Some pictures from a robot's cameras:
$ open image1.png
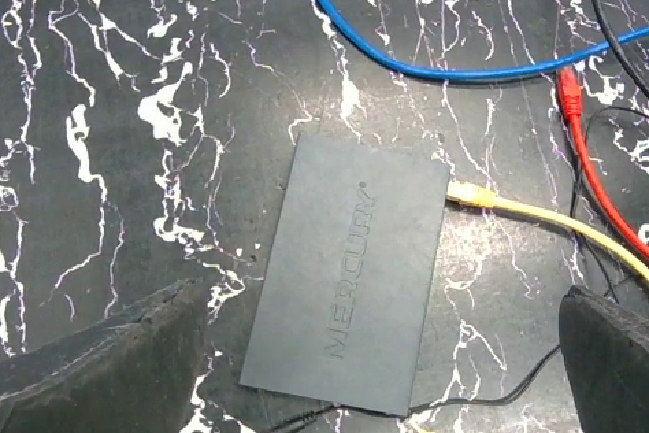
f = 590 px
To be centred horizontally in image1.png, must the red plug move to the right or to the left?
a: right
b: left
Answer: b
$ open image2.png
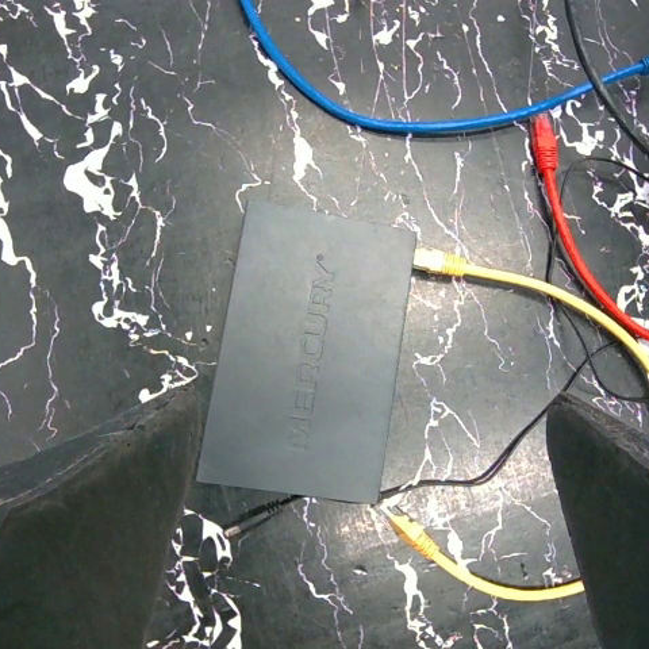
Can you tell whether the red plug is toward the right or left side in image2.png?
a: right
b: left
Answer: a
